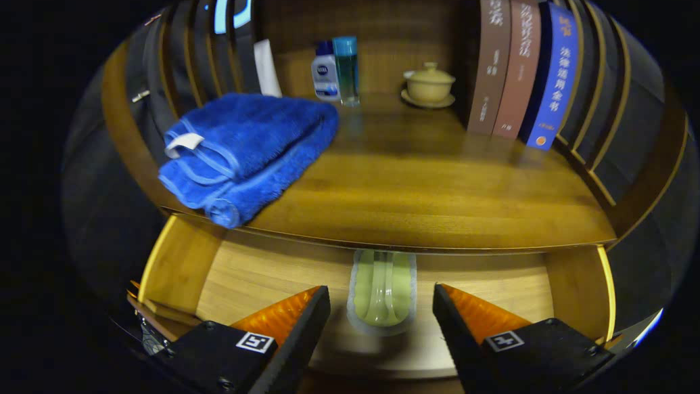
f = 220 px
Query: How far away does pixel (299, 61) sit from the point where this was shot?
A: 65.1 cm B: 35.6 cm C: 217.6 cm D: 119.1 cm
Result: B
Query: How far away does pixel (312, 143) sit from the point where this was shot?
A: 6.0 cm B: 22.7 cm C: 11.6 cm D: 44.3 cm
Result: B
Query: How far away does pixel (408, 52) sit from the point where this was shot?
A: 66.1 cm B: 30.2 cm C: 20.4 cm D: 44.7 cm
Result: B
